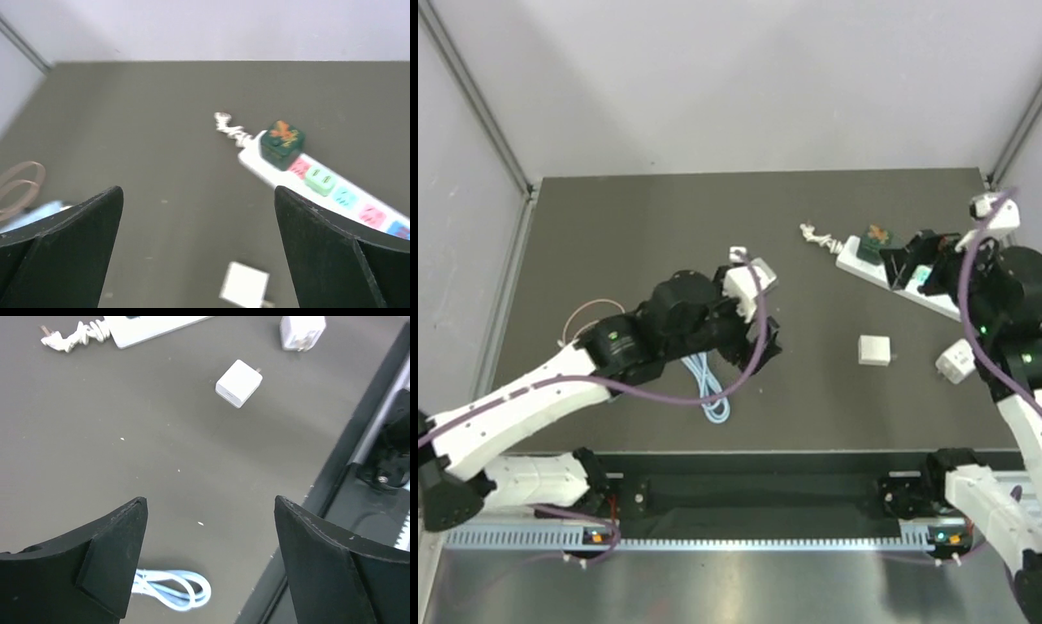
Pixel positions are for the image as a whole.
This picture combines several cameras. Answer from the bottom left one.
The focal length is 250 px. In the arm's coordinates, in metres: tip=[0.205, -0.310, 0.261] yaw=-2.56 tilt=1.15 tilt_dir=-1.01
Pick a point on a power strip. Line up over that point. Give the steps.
Power strip: pixel (153, 328)
Going straight down, the gripper lands at: (203, 526)
Offset right in the image ≈ -0.090 m
Offset up in the image ≈ 0.336 m
Image right, in the arm's axes = (cos(yaw), sin(yaw)) = (cos(-2.56), sin(-2.56)) = (-0.836, -0.549)
Image up, in the arm's axes = (-sin(yaw), cos(yaw)) = (0.549, -0.836)
Move = offset right × image right + offset up × image up = -0.090 × (-0.836, -0.549) + 0.336 × (0.549, -0.836) = (0.260, -0.231) m
Goal = tip + move = (0.205, -0.310) + (0.260, -0.231) = (0.465, -0.541) m
Length of the move = √(0.260² + (-0.231)²) = 0.348 m
Lined up before moving (within 0.02 m)? 0.348 ≥ 0.02, so no
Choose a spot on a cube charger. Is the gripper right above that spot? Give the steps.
Cube charger: pixel (238, 382)
Going straight down, the gripper lands at: (203, 526)
Offset right in the image ≈ 0.055 m
Offset up in the image ≈ 0.227 m
Image right, in the arm's axes = (cos(yaw), sin(yaw)) = (cos(-2.56), sin(-2.56)) = (-0.836, -0.549)
Image up, in the arm's axes = (-sin(yaw), cos(yaw)) = (0.549, -0.836)
Move = offset right × image right + offset up × image up = 0.055 × (-0.836, -0.549) + 0.227 × (0.549, -0.836) = (0.079, -0.220) m
Goal = tip + move = (0.205, -0.310) + (0.079, -0.220) = (0.284, -0.530) m
Length of the move = √(0.079² + (-0.220)²) = 0.234 m
Lined up (within 0.02 m)? 0.234 ≥ 0.02, so no
